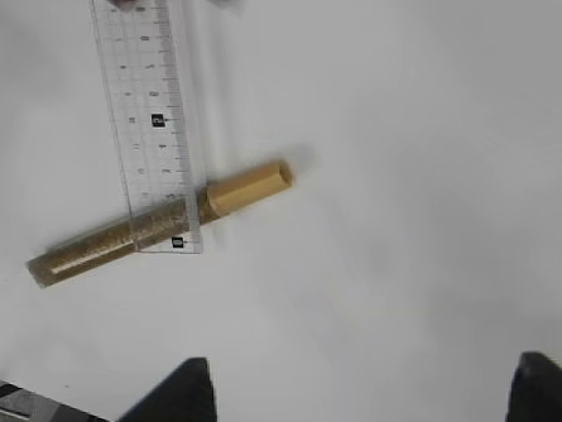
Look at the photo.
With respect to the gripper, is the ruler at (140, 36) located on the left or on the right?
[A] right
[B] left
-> B
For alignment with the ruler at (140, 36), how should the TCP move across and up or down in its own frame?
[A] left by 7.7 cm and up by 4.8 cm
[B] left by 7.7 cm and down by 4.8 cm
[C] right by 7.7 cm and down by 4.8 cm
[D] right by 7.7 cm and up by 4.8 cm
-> A
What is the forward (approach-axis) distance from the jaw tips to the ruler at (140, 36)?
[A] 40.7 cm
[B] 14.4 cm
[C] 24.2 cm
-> B
